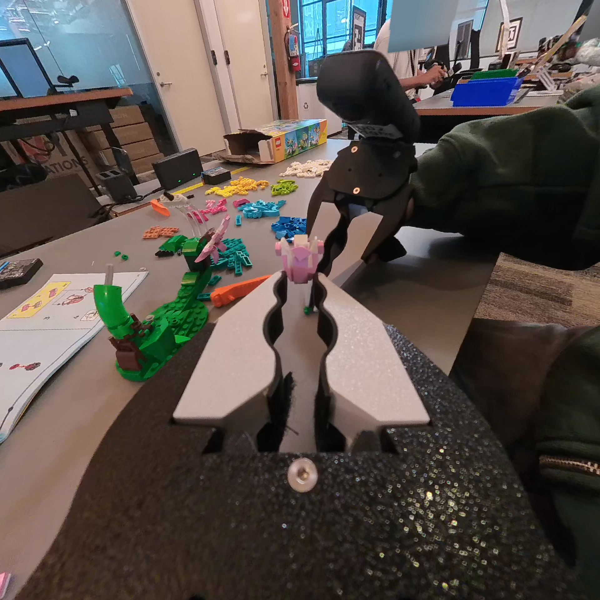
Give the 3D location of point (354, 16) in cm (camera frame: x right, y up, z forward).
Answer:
(31.7, 165.8, 147.2)

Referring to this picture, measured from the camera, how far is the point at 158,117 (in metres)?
3.423

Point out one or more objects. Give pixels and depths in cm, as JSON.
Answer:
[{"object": "open pink flower", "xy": [214, 243], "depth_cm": 26.2}, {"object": "open instruction booklet", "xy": [48, 324], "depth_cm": 25.7}, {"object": "curved stem", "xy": [110, 306], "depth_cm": 17.0}]

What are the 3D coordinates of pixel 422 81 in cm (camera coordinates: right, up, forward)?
(85.3, 152.6, 175.9)

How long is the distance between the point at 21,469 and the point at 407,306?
11.98 inches

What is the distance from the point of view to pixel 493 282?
126.1cm

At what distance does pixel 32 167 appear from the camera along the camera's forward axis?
1.567 meters

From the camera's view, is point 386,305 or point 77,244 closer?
point 386,305

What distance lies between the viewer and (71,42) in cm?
259.5

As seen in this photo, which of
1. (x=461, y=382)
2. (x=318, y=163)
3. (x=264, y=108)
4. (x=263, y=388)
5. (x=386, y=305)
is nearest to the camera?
(x=263, y=388)

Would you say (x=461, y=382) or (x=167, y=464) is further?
(x=461, y=382)

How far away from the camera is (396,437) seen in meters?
0.060

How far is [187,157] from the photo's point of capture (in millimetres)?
594

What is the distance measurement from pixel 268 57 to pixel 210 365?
595.7 centimetres

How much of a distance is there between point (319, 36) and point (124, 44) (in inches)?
132.19

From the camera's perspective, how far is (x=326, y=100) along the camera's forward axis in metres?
0.164

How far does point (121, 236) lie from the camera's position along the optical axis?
16.09 inches

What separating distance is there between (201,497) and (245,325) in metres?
0.054
